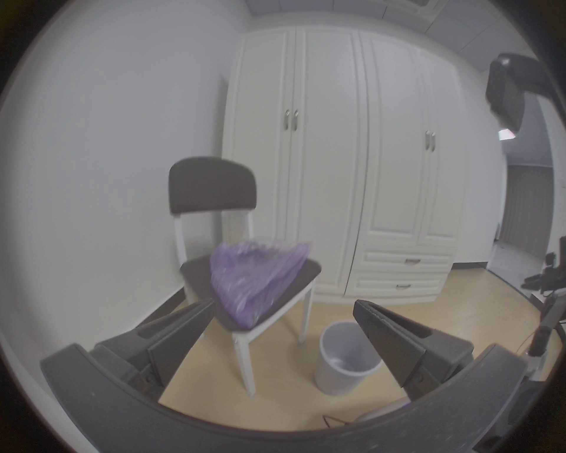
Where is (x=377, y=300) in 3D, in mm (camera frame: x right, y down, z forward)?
(627, 486, 851)

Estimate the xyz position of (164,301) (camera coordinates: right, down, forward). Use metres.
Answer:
(-0.661, 0.417, 0.671)

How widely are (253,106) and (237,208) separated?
0.582m

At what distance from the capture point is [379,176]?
68.5 cm

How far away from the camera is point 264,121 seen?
2.340 feet

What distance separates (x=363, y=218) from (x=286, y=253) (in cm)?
50.8

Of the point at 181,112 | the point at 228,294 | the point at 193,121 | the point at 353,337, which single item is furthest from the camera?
the point at 193,121

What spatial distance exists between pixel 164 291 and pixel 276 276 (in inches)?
29.61

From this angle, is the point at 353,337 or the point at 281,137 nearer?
the point at 353,337

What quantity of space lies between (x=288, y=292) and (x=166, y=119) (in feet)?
3.152

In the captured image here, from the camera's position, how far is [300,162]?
739 mm

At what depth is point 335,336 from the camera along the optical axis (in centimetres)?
49.6

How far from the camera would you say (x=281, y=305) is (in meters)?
0.341

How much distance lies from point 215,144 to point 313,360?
1.439m

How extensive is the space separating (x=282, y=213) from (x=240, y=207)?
0.242 m

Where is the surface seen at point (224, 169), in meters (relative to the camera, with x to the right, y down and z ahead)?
(-0.232, -0.231, 0.569)

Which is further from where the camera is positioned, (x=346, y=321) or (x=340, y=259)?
(x=340, y=259)

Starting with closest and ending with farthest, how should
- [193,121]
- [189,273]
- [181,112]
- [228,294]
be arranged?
[228,294] → [189,273] → [181,112] → [193,121]

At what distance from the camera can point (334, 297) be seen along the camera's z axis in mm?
903

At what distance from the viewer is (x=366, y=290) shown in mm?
846

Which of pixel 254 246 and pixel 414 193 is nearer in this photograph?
pixel 254 246

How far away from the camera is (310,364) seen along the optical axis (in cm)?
51.3

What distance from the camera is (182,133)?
26.96 inches
